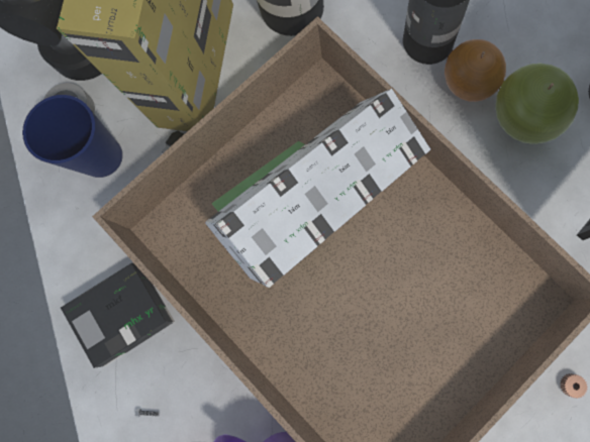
is the box @ (116, 315) further away than 20 cm from cam
Answer:
yes
Give me the range from the camera to the point at (313, 408). Reply in plain English.
Answer:
In camera coordinates, the point at (313, 408) has a depth of 55.8 cm.
I'm wondering how far the gear @ (578, 387) is from the cup @ (68, 134). Reply in plain English.
Answer:
The direct distance between the cup @ (68, 134) and the gear @ (578, 387) works out to 59.5 cm.
Which is the closer of the two, the cup @ (68, 134) or the gear @ (578, 387)? Reply in plain English.
Answer:
Between the cup @ (68, 134) and the gear @ (578, 387), the one closer to the camera is the gear.
Distance of the box @ (116, 315) relative to the point at (247, 205)? Reply in plain English.
Answer:
Going straight from the point at (247, 205) to the box @ (116, 315) covers 21.9 cm.
When you look at this photo, can you tell me which of the two, the point at (78, 85) or the point at (95, 351), is positioned farther away from the camera that took it? Reply in plain English.
Answer:
Between the point at (78, 85) and the point at (95, 351), the one lying at greater depth is the point at (78, 85).
